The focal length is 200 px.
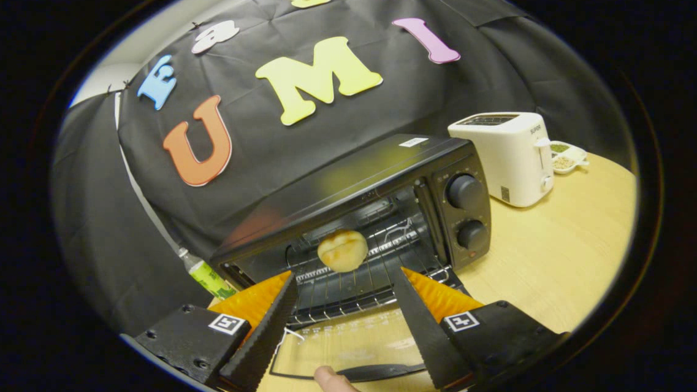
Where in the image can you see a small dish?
[567, 156]

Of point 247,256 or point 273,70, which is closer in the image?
point 247,256

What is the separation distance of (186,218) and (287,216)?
700 millimetres

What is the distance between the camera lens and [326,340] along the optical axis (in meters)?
0.205

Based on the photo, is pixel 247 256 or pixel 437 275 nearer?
pixel 247 256

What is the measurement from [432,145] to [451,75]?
59.7cm

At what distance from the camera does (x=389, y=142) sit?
0.303 meters

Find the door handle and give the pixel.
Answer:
[377, 372]

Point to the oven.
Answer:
[371,211]

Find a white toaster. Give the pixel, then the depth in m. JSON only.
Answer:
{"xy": [508, 156], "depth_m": 0.218}

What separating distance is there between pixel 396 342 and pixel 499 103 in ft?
2.931

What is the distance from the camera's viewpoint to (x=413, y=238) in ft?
0.947

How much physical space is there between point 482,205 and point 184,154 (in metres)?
0.855

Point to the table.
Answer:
[561, 267]

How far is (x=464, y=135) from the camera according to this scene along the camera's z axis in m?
0.311

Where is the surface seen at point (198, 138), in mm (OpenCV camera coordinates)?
(-537, -240, 545)

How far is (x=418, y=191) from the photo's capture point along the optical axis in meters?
0.167

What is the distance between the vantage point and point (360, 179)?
0.624ft

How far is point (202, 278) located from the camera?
0.339 meters

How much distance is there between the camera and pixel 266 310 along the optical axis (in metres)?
0.083

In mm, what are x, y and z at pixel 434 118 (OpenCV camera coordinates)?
(267, -276, 542)

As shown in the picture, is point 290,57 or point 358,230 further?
point 290,57

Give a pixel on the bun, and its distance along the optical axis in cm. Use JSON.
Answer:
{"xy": [344, 251], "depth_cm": 23.6}
